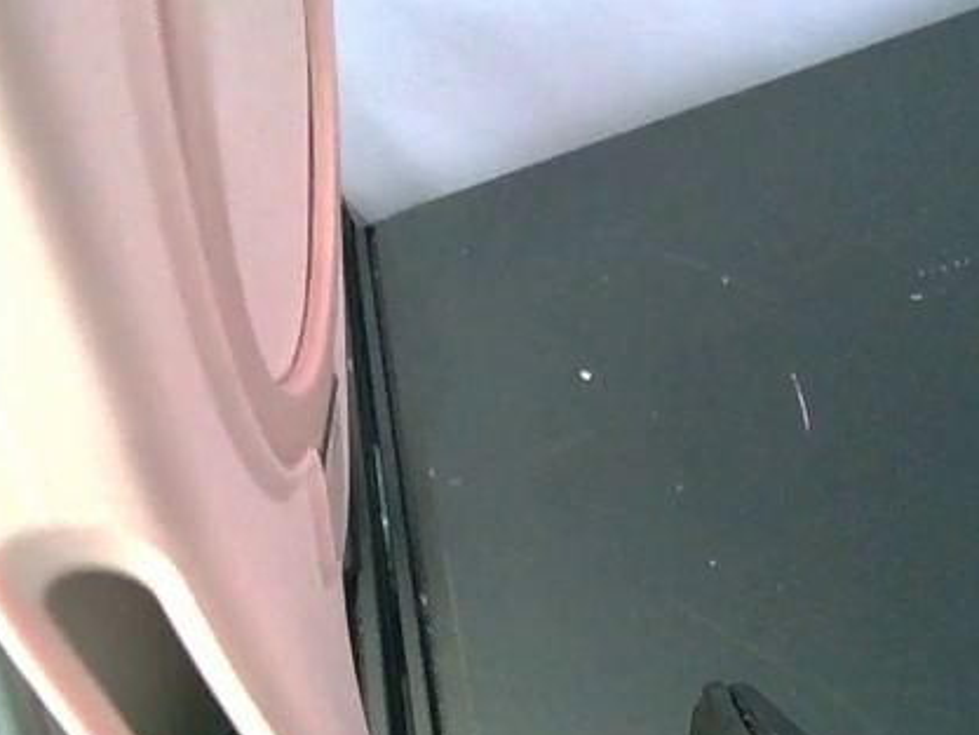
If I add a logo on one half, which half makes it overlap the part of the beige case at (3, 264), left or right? left
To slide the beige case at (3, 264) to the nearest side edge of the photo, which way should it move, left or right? left
